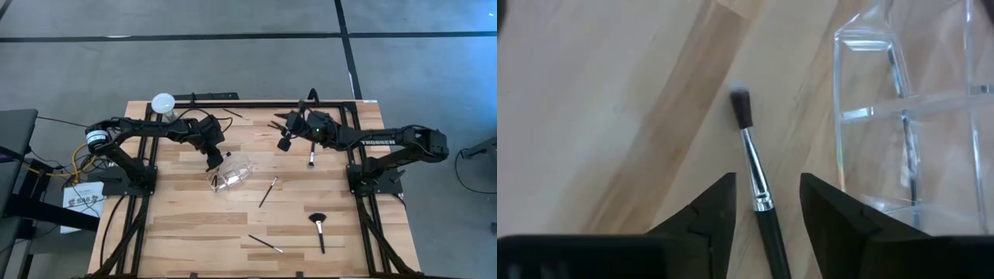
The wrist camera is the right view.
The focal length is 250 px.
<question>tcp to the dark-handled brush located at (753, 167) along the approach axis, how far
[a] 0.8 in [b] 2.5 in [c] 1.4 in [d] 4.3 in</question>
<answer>c</answer>
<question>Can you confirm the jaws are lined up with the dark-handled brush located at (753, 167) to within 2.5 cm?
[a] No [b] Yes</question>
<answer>b</answer>
